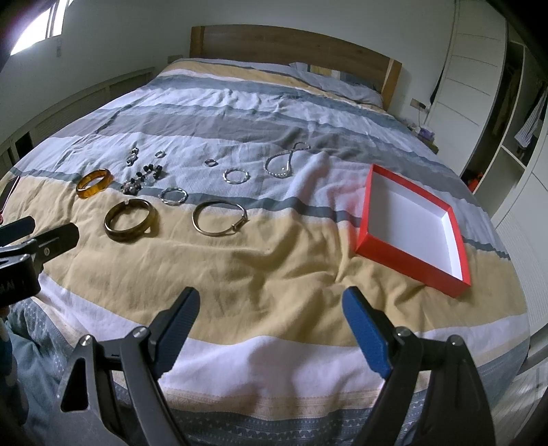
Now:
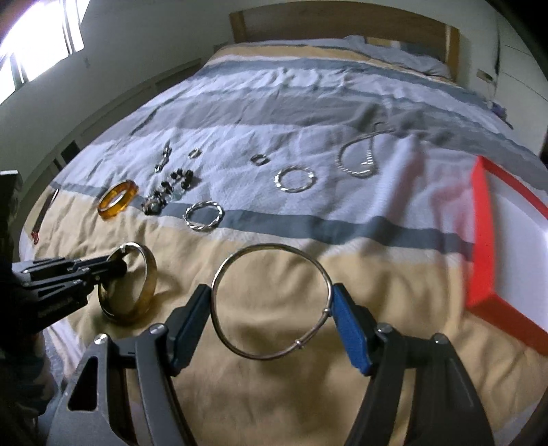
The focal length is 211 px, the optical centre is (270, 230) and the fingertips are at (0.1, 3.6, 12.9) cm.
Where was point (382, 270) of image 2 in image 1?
[293, 224]
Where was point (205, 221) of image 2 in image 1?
[175, 199]
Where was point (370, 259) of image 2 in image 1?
[285, 218]
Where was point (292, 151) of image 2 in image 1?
[234, 159]
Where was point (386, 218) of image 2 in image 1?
[297, 198]
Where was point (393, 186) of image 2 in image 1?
[302, 183]
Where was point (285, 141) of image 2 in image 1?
[229, 151]
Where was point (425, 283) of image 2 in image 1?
[321, 234]
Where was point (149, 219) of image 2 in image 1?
[128, 197]
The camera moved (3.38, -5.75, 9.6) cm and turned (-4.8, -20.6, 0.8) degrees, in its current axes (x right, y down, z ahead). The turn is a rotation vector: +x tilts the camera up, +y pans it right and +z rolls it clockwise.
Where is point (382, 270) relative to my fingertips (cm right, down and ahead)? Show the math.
Same point in image 1: (293, 224)
Lens distortion: too large to triangulate
Estimated depth ≈ 13.8 cm
Right of the camera ≈ 8.2 cm
Down from the camera ≈ 2.9 cm
Offset = (right, down, depth) − fingertips = (8.2, 2.9, 13.8) − (0.1, 3.6, 12.9) = (8.1, -0.7, 0.9) cm
Between the fingers? no
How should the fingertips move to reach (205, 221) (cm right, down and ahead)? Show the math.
Same point in image 1: (175, 199)
Lens distortion: too large to triangulate
Estimated depth ≈ 20.0 cm
Right of the camera ≈ -6.4 cm
Down from the camera ≈ -0.9 cm
Offset = (right, down, depth) − fingertips = (-6.4, -0.9, 20.0) − (0.1, 3.6, 12.9) = (-6.5, -4.5, 7.1) cm
Between the fingers? no
